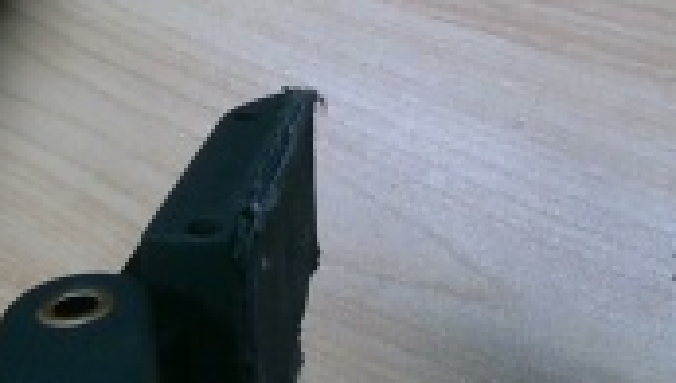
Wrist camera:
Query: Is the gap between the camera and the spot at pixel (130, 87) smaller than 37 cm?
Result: yes
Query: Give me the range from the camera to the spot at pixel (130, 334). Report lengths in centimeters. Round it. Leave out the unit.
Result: 7
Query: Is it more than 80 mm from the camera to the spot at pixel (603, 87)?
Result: yes
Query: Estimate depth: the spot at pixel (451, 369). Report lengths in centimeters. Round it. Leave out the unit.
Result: 13
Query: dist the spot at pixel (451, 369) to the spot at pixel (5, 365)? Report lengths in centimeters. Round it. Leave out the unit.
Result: 8
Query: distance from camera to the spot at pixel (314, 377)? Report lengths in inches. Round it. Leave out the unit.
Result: 5
